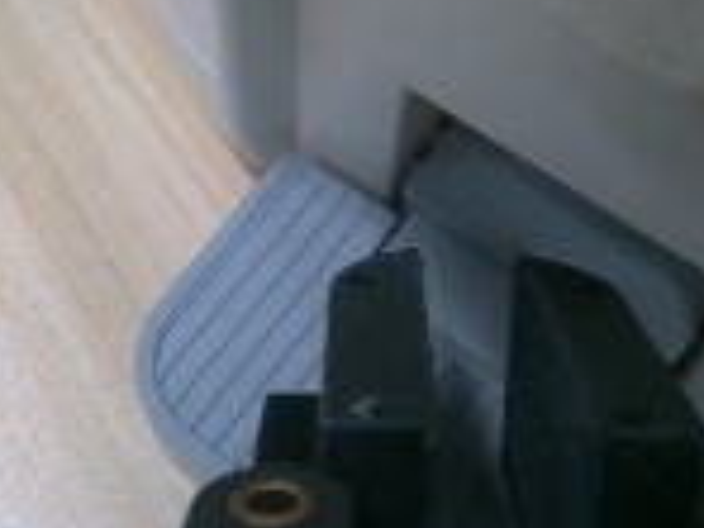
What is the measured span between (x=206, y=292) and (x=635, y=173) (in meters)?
0.04

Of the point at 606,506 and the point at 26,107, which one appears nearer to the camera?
the point at 606,506

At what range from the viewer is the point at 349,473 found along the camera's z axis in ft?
0.23

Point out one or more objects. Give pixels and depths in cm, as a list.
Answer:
- grey ribbed pedal (283, 316): 9.8 cm

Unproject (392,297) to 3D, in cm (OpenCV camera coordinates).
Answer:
(0.3, 0.3, 8.8)

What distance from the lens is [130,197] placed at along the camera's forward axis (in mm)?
135

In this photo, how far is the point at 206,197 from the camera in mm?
136

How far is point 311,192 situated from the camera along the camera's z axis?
10.4cm

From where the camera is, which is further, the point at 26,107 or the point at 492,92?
the point at 26,107

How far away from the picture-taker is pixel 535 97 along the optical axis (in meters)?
0.08

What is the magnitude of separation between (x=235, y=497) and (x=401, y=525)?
0.01 meters

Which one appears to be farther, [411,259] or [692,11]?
[411,259]

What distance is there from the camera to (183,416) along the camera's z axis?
94 millimetres

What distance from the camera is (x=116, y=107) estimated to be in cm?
14.1

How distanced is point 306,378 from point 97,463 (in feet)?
0.12

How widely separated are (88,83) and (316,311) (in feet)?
0.21

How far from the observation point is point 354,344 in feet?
0.27

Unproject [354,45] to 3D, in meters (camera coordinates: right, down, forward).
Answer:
(0.000, -0.021, 0.098)
